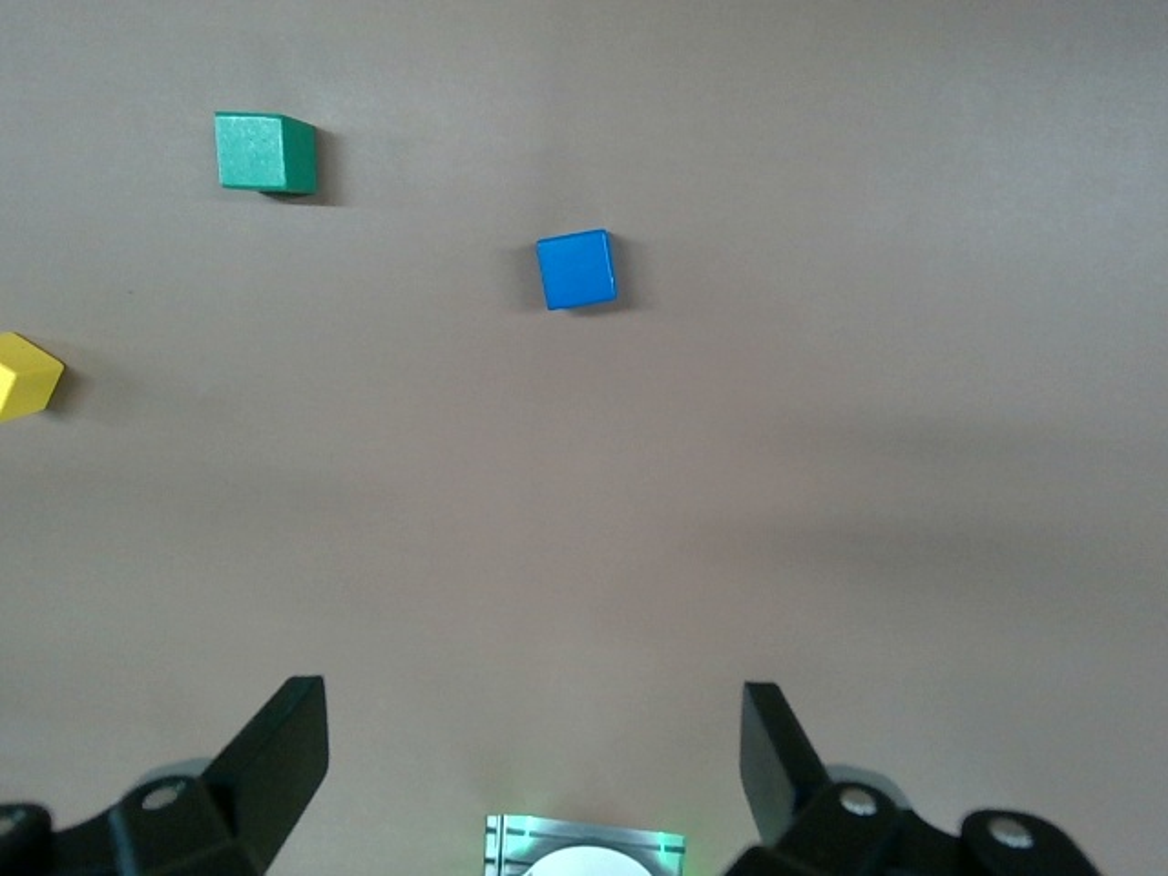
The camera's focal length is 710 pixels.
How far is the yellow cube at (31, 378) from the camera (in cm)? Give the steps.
True span: about 5.7 cm
Endpoints: (31, 344), (31, 413)
Apparent span = 413 - 344 = 69 px
Depth = focal length * true span / apparent span = 710 * 5.7 / 69 = 58.7 cm
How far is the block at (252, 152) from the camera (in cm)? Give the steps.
True span: about 6.4 cm
Endpoints: (218, 151), (314, 155)
Apparent span = sqrt((314 - 218)^2 + (155 - 151)^2) = 96 px
Depth = focal length * true span / apparent span = 710 * 6.4 / 96 = 47.3 cm
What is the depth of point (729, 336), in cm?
55.0
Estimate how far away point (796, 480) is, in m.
0.578
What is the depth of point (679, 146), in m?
0.514
